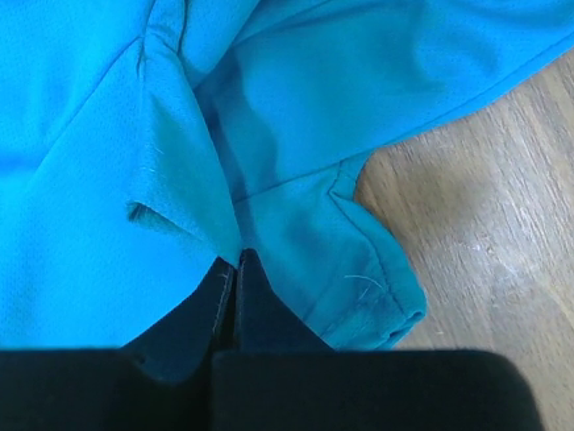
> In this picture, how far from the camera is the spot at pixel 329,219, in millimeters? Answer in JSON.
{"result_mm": 167}
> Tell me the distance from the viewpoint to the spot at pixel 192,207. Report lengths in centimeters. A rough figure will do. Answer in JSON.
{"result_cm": 13}
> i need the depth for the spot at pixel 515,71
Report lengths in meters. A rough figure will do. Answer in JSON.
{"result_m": 0.15}
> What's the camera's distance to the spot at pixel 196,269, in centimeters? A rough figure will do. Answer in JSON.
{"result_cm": 16}
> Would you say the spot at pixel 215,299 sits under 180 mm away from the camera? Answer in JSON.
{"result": true}
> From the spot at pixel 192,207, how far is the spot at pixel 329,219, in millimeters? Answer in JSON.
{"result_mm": 51}
